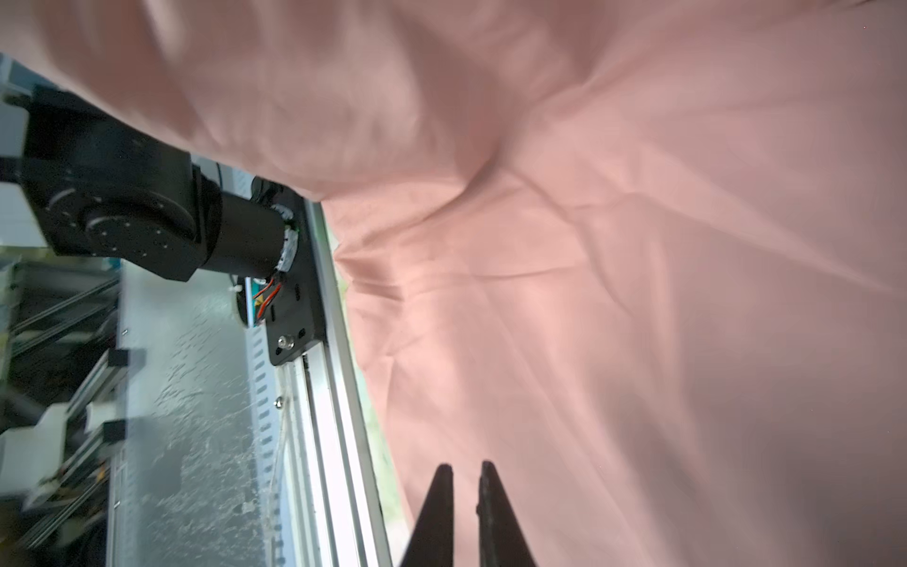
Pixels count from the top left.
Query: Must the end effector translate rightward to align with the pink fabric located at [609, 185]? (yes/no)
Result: yes
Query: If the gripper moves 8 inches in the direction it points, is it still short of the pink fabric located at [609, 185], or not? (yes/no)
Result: no
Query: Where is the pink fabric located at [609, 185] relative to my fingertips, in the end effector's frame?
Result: 2.9 inches right / 2.4 inches up / 3.7 inches forward
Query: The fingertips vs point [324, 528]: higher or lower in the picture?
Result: higher
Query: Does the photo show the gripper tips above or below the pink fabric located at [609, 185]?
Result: below
